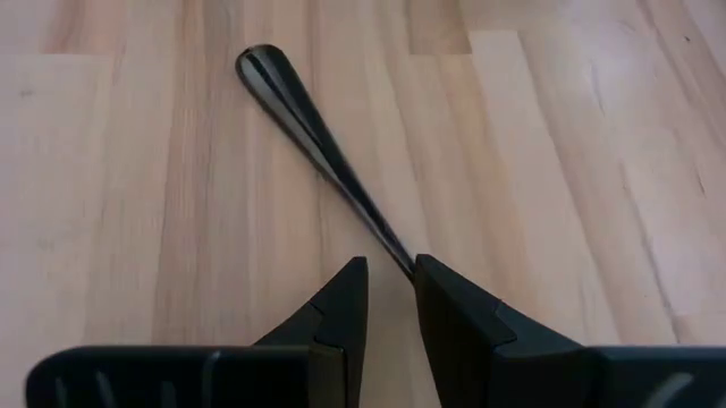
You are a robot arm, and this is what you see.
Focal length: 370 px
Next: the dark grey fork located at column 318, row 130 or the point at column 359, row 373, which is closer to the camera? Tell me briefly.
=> The point at column 359, row 373.
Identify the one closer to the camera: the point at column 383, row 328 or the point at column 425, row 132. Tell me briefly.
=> The point at column 383, row 328 sits closer.
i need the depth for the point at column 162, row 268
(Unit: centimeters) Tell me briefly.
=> Estimated at 11.3 centimeters.
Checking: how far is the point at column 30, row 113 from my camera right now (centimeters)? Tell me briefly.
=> Looks like 12.5 centimeters.
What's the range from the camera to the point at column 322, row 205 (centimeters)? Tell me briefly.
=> Close to 12.4 centimeters.
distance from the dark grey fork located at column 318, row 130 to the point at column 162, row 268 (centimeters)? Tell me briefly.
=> The distance is about 6.7 centimeters.
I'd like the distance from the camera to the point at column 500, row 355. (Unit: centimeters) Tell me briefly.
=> The depth is 5.7 centimeters.
